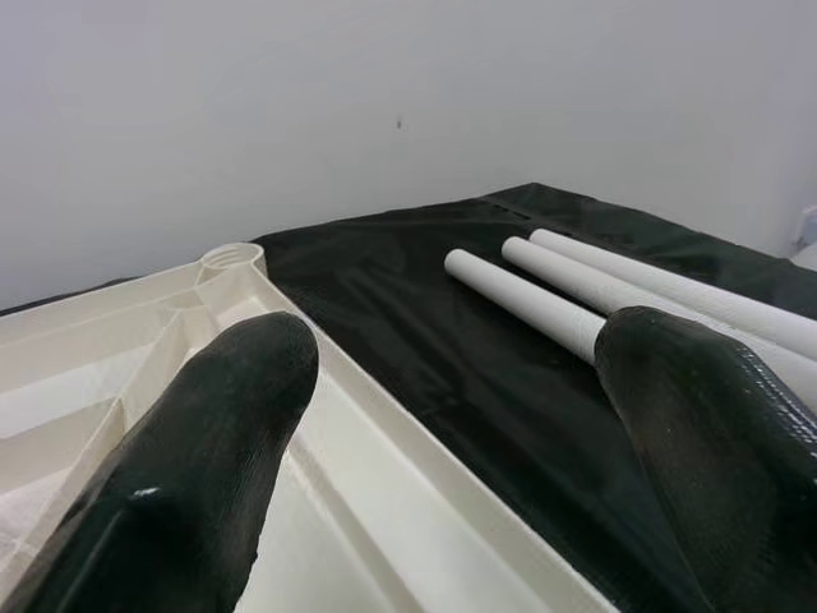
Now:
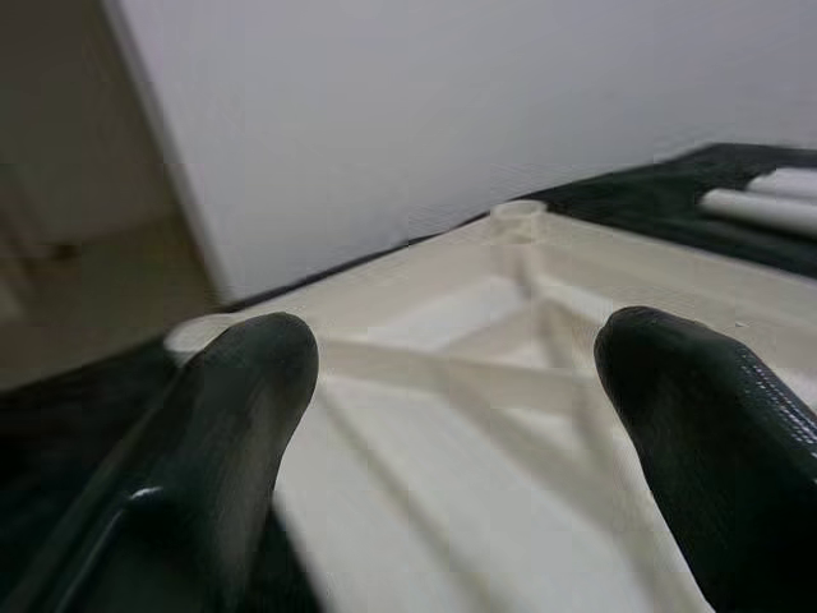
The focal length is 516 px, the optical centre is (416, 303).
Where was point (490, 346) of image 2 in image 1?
hidden
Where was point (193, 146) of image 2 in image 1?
out of view
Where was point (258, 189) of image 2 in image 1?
[30, 184]
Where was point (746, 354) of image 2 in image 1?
on the gripper
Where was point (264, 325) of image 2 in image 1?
on the gripper
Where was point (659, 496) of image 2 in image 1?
on the gripper
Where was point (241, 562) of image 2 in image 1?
on the gripper
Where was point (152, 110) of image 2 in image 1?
out of view
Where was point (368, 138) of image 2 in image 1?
[178, 139]
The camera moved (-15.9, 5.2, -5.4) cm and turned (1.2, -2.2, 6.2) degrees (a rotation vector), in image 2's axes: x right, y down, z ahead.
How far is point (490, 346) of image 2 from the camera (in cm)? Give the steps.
In image 1: hidden, so can't triangulate
Estimated depth ≈ 35.3 cm
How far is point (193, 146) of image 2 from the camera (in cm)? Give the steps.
In image 1: out of view, so can't triangulate
Estimated depth ≈ 43.9 cm
